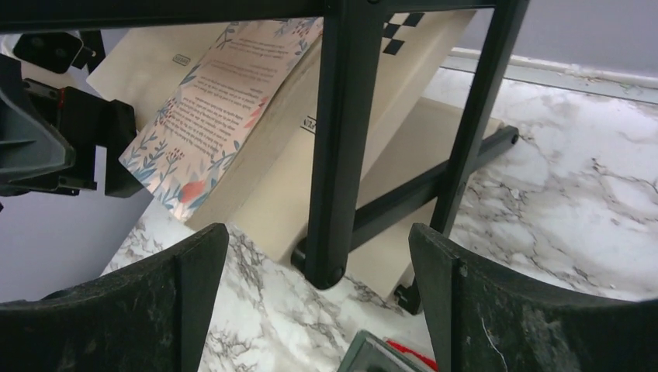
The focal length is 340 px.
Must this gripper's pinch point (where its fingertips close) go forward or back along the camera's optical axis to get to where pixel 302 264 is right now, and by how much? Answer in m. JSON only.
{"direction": "forward", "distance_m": 0.048}

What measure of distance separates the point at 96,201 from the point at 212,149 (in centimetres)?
56.6

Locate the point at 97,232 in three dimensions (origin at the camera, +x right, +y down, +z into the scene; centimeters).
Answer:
(-47.2, 8.8, 67.2)

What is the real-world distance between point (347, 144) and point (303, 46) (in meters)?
0.11

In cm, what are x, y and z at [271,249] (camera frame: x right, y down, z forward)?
(-3.7, 3.7, 20.4)

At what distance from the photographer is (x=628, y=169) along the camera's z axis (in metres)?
0.34

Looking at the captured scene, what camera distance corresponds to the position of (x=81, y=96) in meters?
0.31

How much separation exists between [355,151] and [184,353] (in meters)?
0.10

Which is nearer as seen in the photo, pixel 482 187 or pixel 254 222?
pixel 254 222

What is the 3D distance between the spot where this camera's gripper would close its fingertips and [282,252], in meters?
0.06

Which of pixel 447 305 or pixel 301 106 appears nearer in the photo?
pixel 447 305

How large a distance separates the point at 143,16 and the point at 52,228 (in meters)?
0.71

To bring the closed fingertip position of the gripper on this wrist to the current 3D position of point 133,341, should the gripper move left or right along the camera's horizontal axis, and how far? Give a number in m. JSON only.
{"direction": "left", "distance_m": 0.039}

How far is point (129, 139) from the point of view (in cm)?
31.7

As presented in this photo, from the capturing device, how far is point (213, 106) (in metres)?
0.25

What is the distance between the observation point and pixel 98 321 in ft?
0.21

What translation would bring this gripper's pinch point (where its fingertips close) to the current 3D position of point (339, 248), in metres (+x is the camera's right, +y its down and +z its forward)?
(0.011, 0.014, 0.032)

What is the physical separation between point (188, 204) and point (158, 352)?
0.444 ft

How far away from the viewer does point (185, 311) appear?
0.10 m

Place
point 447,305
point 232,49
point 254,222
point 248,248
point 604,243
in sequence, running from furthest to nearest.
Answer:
point 248,248
point 604,243
point 232,49
point 254,222
point 447,305

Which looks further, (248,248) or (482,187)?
(248,248)

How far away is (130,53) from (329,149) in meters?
0.40

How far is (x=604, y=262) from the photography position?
316 millimetres

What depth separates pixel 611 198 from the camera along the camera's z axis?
33.3 cm

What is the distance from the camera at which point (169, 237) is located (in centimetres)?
61.3

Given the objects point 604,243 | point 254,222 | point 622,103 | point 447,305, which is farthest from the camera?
point 622,103

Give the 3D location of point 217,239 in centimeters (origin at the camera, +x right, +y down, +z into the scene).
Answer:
(-4.6, 2.1, 13.5)
